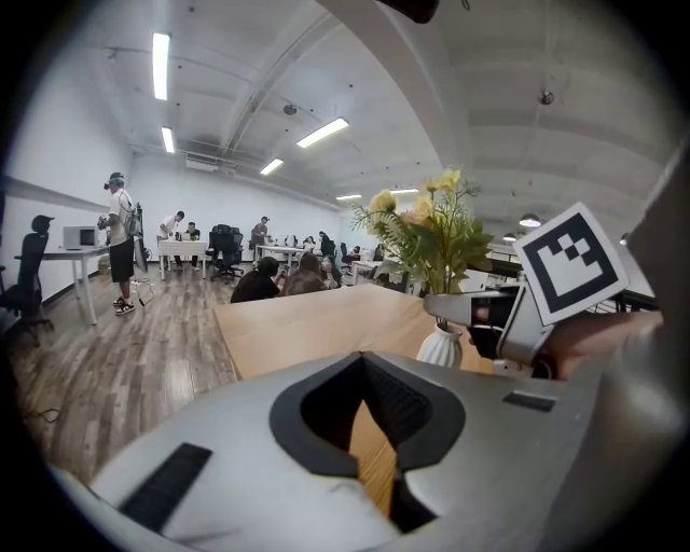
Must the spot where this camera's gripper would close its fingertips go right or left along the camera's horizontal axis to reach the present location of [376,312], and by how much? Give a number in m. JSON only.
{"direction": "right", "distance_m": 0.072}

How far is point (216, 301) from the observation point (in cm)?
188.6

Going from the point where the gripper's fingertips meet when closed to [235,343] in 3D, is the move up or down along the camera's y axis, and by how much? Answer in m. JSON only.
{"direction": "down", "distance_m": 0.080}

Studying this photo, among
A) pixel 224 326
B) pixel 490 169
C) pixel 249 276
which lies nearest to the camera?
pixel 224 326

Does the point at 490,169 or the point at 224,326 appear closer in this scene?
the point at 224,326

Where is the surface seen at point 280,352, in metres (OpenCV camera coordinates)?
(-0.133, 0.144, 0.265)

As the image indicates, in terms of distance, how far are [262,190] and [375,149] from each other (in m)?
3.444

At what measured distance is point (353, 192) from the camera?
5454 mm

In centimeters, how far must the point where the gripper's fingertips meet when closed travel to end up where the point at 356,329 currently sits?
30.9

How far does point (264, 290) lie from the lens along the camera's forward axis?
4.626 ft

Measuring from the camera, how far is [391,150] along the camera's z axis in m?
3.312

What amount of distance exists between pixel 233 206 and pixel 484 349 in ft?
18.195

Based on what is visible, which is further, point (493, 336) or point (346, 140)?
point (346, 140)

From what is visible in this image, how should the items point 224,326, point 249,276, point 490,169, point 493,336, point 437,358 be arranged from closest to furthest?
1. point 493,336
2. point 437,358
3. point 224,326
4. point 249,276
5. point 490,169

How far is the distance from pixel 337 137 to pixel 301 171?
2179 millimetres

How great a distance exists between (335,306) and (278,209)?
515.9cm

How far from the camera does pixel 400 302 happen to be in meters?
0.706

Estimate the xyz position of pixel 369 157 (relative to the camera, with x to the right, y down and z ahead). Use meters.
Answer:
(0.403, -3.044, 3.777)

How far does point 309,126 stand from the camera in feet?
8.695

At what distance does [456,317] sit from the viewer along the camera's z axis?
5.53 inches

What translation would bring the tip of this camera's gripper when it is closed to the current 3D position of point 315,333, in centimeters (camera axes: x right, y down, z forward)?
(-9.6, 8.5, 24.3)

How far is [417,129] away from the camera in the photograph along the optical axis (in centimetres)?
244.2

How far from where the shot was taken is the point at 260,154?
3.642 m

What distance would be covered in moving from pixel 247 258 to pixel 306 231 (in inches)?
80.93

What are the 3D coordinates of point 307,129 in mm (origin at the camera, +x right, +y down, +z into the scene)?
(-990, -3076, 2763)

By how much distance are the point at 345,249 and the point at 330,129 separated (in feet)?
11.978
